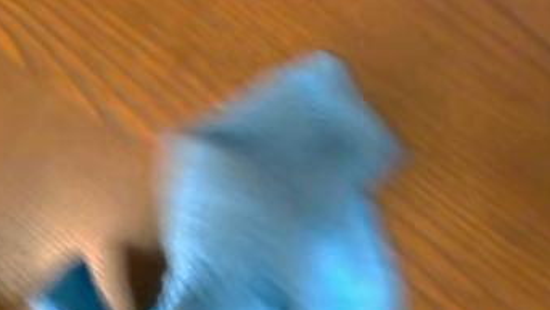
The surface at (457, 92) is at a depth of 37.1cm.
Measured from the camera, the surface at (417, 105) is 37.0cm away.
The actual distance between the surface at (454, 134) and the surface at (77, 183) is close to 26.1cm.
